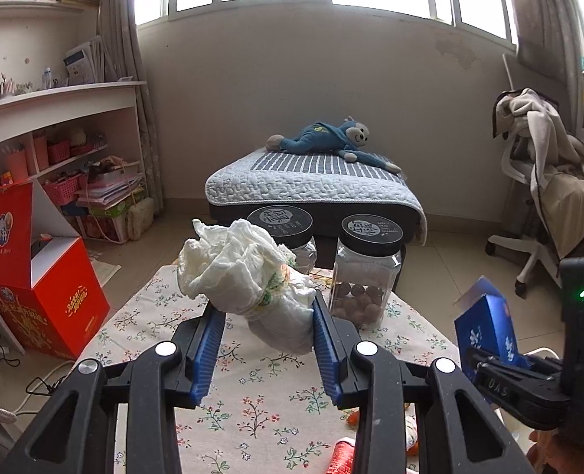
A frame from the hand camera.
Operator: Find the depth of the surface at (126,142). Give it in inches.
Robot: 43.1
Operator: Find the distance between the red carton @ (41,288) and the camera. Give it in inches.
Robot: 16.2
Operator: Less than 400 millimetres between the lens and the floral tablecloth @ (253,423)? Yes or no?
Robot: Yes
